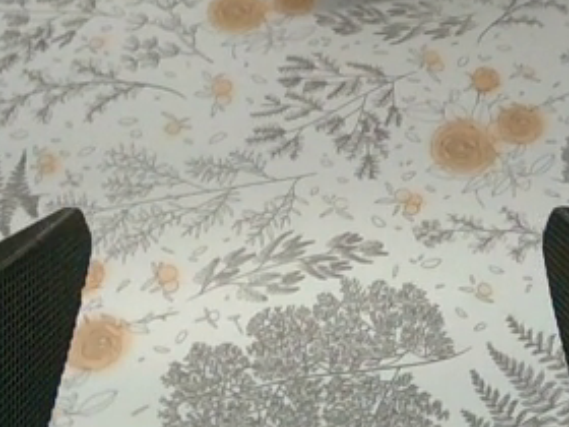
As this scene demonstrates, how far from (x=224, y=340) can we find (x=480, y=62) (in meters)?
0.244

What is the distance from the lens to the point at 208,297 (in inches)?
17.48

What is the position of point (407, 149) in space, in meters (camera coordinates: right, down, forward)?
(0.075, -0.040, 0.484)

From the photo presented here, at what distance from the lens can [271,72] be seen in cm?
51.5

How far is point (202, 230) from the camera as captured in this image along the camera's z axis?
1.520ft

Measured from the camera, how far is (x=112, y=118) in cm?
50.1

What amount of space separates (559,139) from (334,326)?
0.604ft

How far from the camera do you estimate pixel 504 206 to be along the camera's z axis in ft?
1.522

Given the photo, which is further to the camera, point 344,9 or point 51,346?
point 344,9

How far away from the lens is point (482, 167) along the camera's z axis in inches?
18.74

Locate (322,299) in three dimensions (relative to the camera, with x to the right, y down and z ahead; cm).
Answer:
(2.1, 4.6, 44.1)

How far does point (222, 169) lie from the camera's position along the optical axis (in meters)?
0.482

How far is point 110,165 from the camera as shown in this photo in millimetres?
485

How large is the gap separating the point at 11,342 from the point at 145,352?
320 mm

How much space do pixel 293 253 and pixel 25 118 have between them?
0.630ft

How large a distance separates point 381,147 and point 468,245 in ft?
0.263

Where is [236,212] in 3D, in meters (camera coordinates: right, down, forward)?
(-0.027, -0.002, 0.467)

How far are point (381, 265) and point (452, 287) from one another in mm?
41

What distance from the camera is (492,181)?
471 millimetres
